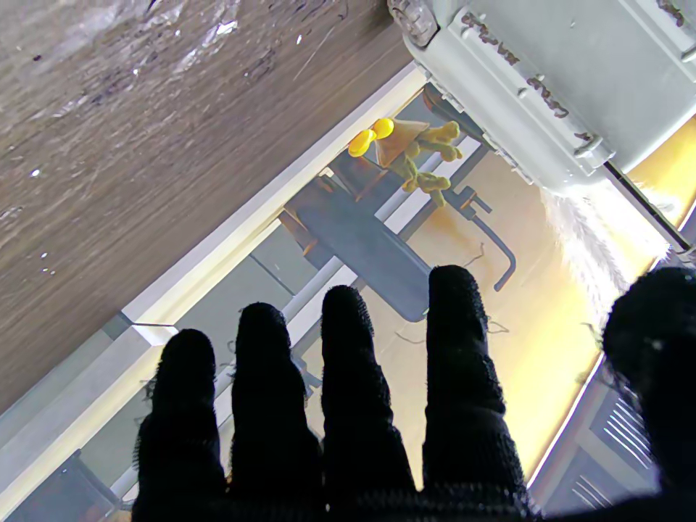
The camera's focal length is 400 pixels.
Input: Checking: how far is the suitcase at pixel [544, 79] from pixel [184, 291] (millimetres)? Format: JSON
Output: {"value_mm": 481}
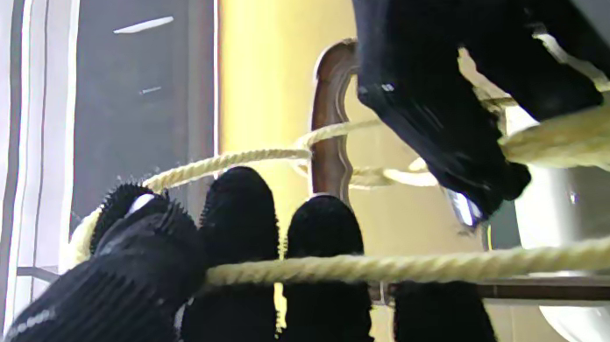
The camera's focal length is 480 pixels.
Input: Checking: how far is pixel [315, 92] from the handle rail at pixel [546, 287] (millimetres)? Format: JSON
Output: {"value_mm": 128}
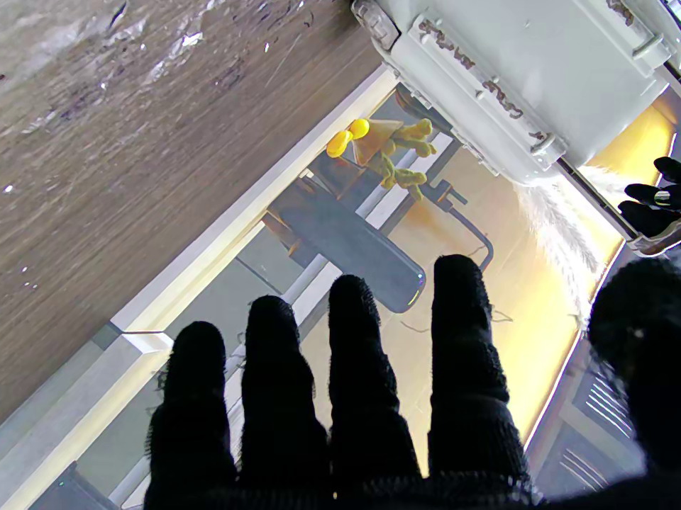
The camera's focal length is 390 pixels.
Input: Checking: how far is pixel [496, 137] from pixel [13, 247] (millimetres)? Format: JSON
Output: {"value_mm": 384}
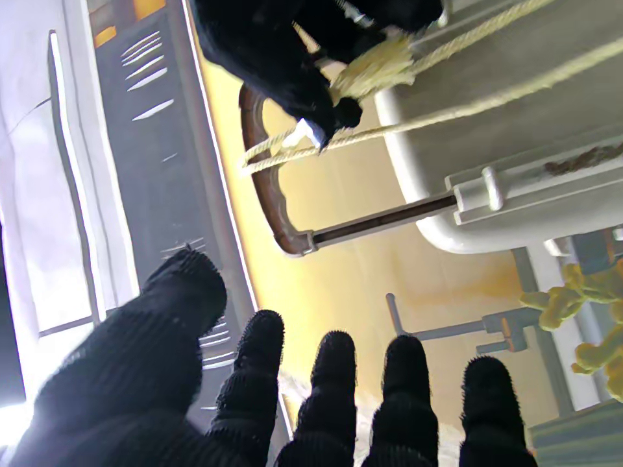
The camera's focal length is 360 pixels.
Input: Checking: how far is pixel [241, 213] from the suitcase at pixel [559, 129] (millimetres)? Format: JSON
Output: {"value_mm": 392}
